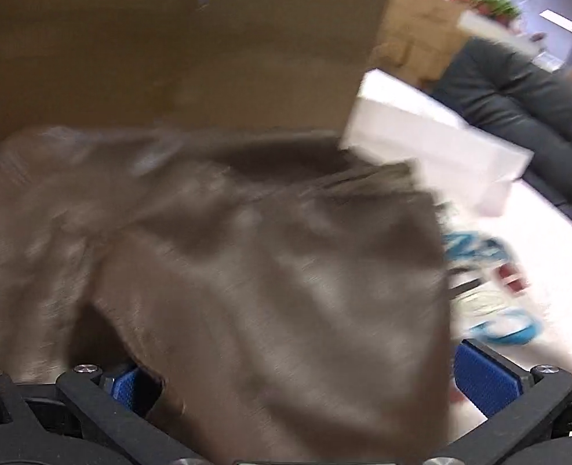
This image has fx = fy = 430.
distance camera to the point at (134, 81): 354 mm
the point at (101, 3) observed depth: 302 mm
how much farther the point at (510, 294) is than the point at (459, 456): 274 mm
